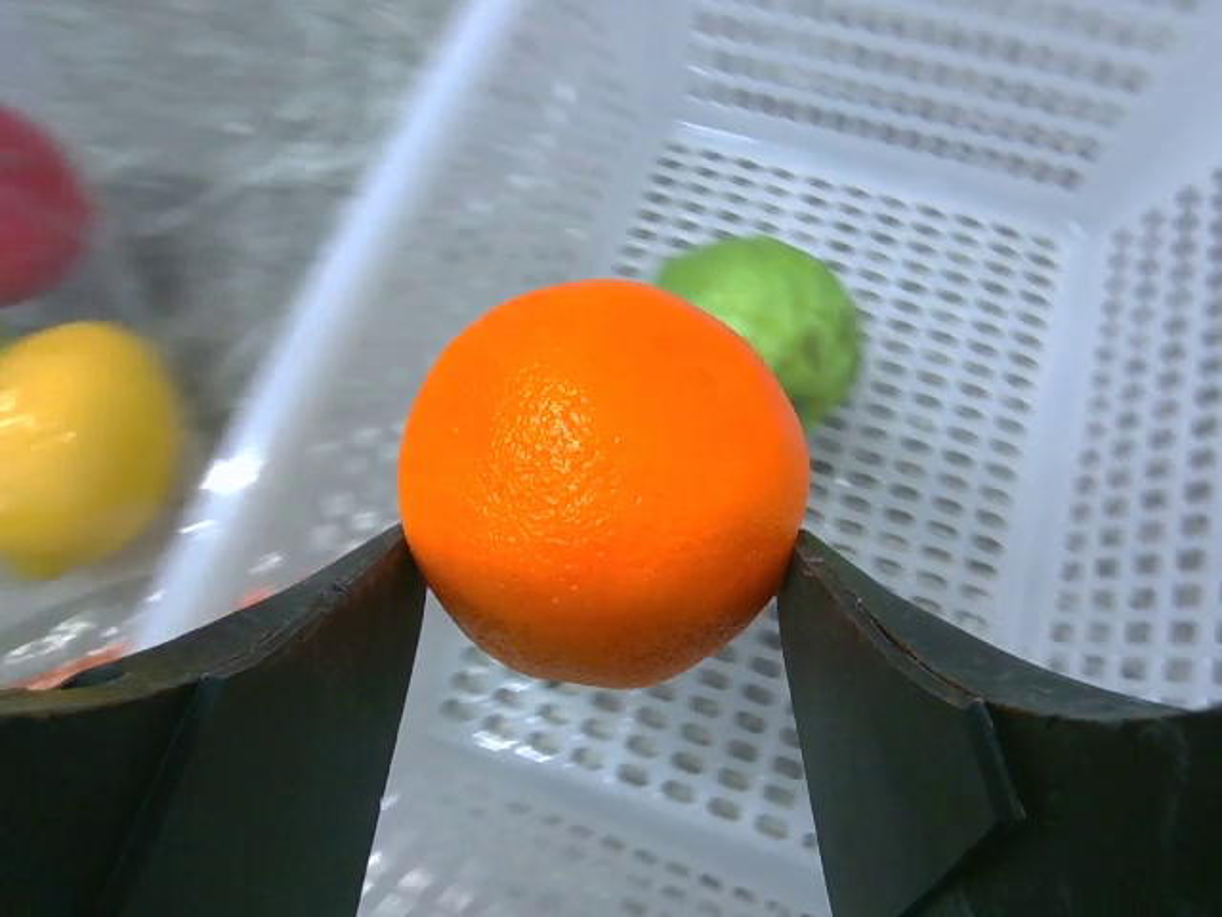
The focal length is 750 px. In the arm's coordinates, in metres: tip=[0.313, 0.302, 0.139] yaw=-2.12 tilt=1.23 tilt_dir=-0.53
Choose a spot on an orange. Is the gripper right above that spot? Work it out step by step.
Orange: pixel (604, 463)
Where the gripper would land: (599, 547)
Gap right in the image ≈ 0.005 m
Gap up in the image ≈ 0.004 m
Image right, in the arm's axes = (cos(yaw), sin(yaw)) = (cos(-2.12), sin(-2.12)) = (-0.522, -0.853)
Image up, in the arm's axes = (-sin(yaw), cos(yaw)) = (0.853, -0.522)
Move = gap right × image right + gap up × image up = 0.005 × (-0.522, -0.853) + 0.004 × (0.853, -0.522) = (0.001, -0.006) m
Target = tip + move = (0.313, 0.302) + (0.001, -0.006) = (0.314, 0.296) m
Length of the move = √(0.001² + (-0.006)²) = 0.006 m
Lined up (within 0.02 m)? 0.006 < 0.02, so yes
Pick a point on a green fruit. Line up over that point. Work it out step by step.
Green fruit: pixel (760, 285)
Where the gripper would land: (599, 547)
Gap right in the image ≈ 0.042 m
Gap up in the image ≈ 0.092 m
Image right, in the arm's axes = (cos(yaw), sin(yaw)) = (cos(-2.12), sin(-2.12)) = (-0.522, -0.853)
Image up, in the arm's axes = (-sin(yaw), cos(yaw)) = (0.853, -0.522)
Move = gap right × image right + gap up × image up = 0.042 × (-0.522, -0.853) + 0.092 × (0.853, -0.522) = (0.057, -0.084) m
Target = tip + move = (0.313, 0.302) + (0.057, -0.084) = (0.370, 0.218) m
Length of the move = √(0.057² + (-0.084)²) = 0.102 m
Lined up before the move (within 0.02 m)? 0.102 ≥ 0.02, so no
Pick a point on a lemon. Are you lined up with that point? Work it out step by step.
Lemon: pixel (90, 415)
Where the gripper would land: (599, 547)
Gap right in the image ≈ -0.181 m
Gap up in the image ≈ 0.064 m
Image right, in the arm's axes = (cos(yaw), sin(yaw)) = (cos(-2.12), sin(-2.12)) = (-0.522, -0.853)
Image up, in the arm's axes = (-sin(yaw), cos(yaw)) = (0.853, -0.522)
Move = gap right × image right + gap up × image up = -0.181 × (-0.522, -0.853) + 0.064 × (0.853, -0.522) = (0.149, 0.121) m
Target = tip + move = (0.313, 0.302) + (0.149, 0.121) = (0.462, 0.423) m
Length of the move = √(0.149² + 0.121²) = 0.192 m
Lined up (within 0.02 m)? 0.192 ≥ 0.02, so no
